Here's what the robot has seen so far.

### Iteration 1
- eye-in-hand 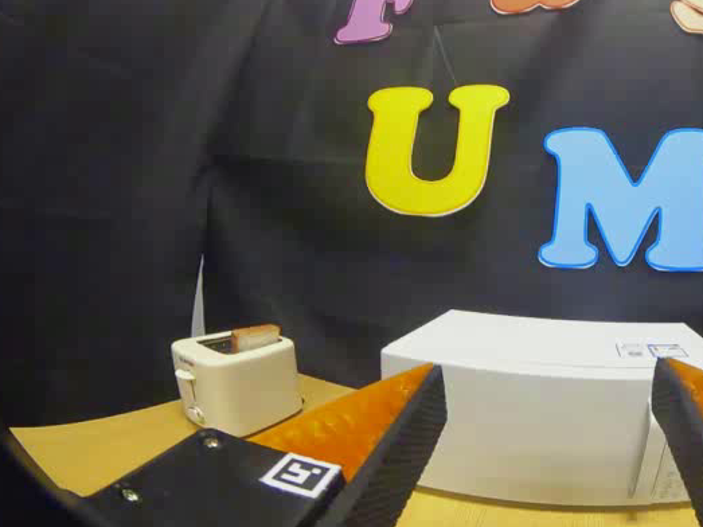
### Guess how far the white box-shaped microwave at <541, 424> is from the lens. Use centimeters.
roughly 41.2 centimeters

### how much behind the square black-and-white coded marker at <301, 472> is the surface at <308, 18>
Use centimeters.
roughly 97.2 centimeters


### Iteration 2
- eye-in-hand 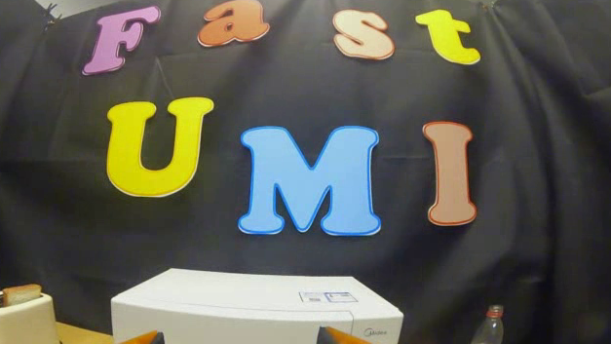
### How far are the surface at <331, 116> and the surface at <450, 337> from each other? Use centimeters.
roughly 73.5 centimeters

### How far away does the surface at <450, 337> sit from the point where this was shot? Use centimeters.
roughly 67.2 centimeters


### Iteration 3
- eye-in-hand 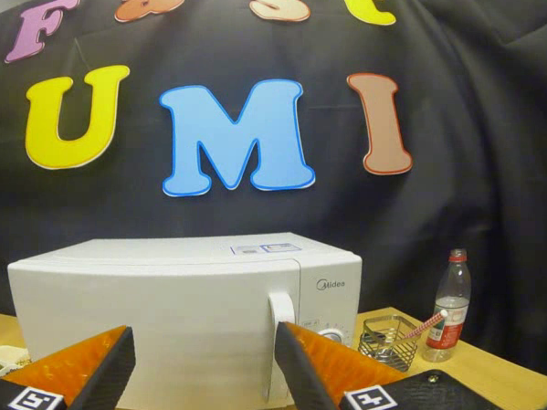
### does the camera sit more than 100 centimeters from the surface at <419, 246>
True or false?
false


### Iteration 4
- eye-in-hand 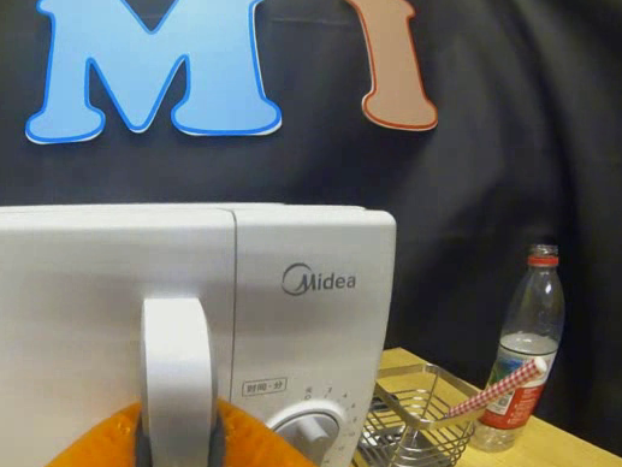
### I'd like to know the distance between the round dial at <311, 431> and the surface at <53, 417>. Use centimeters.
roughly 10.5 centimeters

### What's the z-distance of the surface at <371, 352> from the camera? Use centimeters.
roughly 16.7 centimeters

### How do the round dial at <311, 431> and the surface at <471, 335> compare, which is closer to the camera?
the round dial at <311, 431>


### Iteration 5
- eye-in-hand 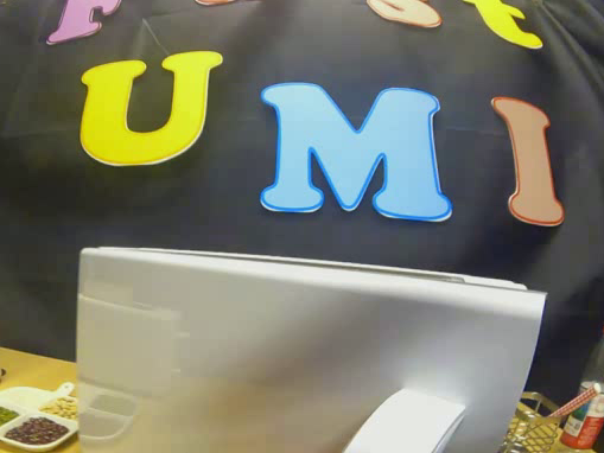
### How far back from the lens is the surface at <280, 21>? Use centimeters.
roughly 77.0 centimeters

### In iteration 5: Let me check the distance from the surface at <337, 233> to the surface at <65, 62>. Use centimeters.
roughly 76.7 centimeters

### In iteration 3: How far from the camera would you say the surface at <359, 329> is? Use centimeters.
roughly 54.9 centimeters

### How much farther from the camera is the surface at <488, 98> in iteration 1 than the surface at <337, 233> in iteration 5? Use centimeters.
11.9 centimeters

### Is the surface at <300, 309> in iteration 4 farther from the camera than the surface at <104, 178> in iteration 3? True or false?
false

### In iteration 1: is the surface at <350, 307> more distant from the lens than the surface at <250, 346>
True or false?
true

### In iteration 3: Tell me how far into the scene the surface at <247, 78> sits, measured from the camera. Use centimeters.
roughly 67.1 centimeters

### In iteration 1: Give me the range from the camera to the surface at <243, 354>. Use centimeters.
roughly 68.6 centimeters

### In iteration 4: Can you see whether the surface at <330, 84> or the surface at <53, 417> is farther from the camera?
the surface at <330, 84>

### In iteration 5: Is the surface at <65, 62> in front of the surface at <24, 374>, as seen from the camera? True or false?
false

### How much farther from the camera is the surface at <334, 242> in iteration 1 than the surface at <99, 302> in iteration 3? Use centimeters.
71.0 centimeters

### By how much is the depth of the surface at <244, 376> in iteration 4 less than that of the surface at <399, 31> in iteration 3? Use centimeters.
61.5 centimeters

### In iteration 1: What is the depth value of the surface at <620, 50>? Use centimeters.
roughly 64.5 centimeters

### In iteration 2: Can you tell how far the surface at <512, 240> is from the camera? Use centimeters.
roughly 72.9 centimeters

